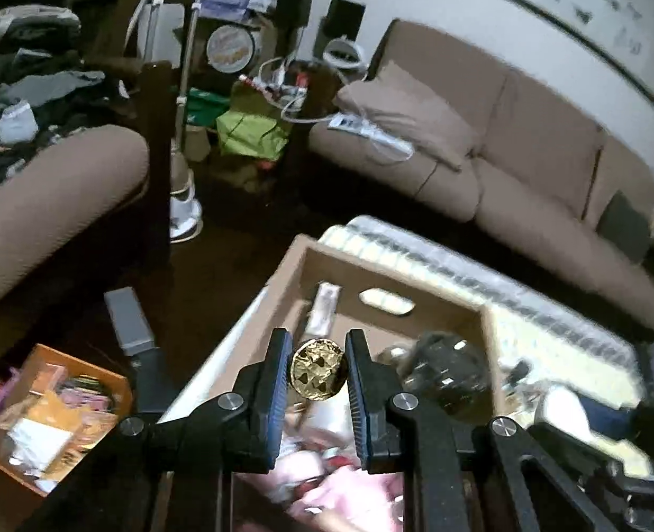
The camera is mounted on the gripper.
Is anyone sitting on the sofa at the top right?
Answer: No, nobody is.
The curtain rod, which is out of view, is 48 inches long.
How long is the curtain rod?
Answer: The curtain rod is 48 inches long.
Quick one: depth of the surface at (535,360)? (in centimeters) Number only.
Answer: 43.2
I want to know how far the small gold foil ball near (319,376) is from the camera. (in centimeters) Number only.
Answer: 11.6
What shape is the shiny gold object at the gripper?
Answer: Round
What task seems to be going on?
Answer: The gripper seems to be picking up or placing a gold object over an open cardboard box.
Depth reading at the surface at (554,149)? (in centimeters) Number only.
Answer: 123.4
